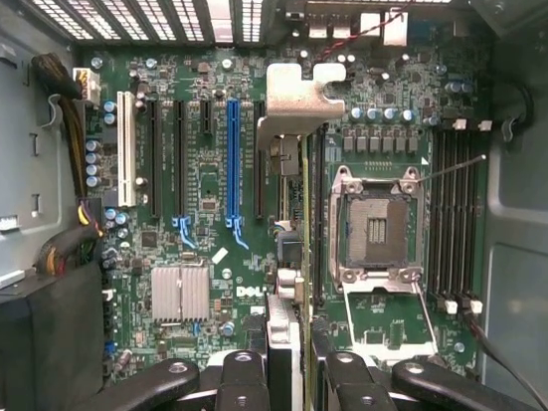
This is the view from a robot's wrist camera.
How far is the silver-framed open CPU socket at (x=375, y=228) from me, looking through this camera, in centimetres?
Close to 31.8 cm.
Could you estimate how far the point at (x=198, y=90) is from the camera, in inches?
Its depth is about 12.0 in.
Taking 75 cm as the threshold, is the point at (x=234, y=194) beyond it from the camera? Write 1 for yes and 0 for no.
0
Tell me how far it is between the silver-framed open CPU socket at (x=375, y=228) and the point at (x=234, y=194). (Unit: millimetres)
Straight line: 117 mm.
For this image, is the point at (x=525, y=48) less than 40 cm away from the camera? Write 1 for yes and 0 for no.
1
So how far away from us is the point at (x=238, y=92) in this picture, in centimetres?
It's roughly 30.7 cm from the lens.
